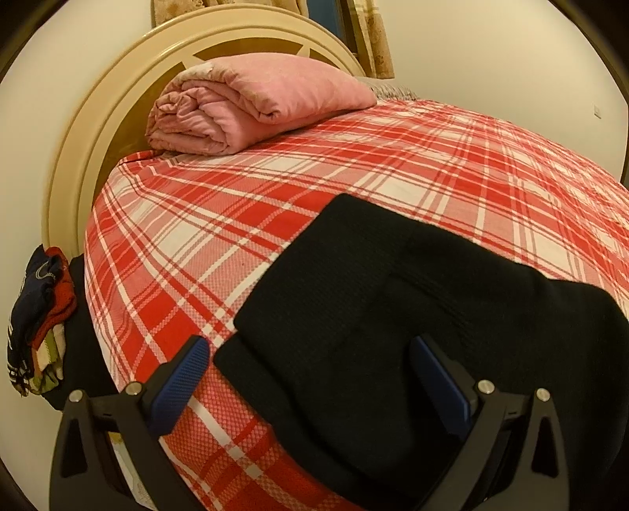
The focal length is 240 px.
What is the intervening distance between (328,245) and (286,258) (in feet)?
0.077

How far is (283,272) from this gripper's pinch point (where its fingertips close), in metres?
0.036

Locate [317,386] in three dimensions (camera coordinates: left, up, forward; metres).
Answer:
(-0.004, -0.050, 0.093)

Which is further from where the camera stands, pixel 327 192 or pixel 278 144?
pixel 278 144

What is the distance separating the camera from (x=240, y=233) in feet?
0.662

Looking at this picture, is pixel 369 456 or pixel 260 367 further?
pixel 260 367

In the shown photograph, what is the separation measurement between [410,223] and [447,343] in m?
0.067

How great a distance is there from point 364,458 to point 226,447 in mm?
72

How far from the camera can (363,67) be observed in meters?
1.141

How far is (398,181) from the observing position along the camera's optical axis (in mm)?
230

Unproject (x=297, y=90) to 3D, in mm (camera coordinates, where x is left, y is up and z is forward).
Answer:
(18, 325, 351)

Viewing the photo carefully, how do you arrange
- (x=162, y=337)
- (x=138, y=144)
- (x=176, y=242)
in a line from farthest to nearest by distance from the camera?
1. (x=138, y=144)
2. (x=176, y=242)
3. (x=162, y=337)

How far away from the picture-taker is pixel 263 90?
0.307m

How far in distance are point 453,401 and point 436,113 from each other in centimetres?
87.3

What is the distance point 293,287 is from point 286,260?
1.6 cm

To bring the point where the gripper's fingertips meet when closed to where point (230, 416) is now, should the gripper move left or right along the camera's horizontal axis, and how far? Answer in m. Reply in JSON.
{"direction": "left", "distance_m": 0.042}

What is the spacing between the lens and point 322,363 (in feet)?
0.320

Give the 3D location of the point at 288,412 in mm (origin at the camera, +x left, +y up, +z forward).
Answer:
(8, -65, 95)

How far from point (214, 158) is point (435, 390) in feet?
1.507

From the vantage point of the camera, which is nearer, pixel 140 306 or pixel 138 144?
pixel 140 306

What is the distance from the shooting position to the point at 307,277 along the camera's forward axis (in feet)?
0.393

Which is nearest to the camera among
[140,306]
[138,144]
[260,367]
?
[260,367]

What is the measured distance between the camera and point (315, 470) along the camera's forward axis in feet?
0.249

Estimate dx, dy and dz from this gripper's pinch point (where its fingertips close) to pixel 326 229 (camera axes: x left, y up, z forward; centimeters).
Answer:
(-1.1, 5.7, 0.3)

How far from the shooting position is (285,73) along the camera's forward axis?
13.53 inches

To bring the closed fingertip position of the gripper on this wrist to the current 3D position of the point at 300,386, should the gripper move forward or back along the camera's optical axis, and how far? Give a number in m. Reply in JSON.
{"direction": "back", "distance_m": 0.036}

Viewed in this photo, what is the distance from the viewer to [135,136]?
1.708 ft
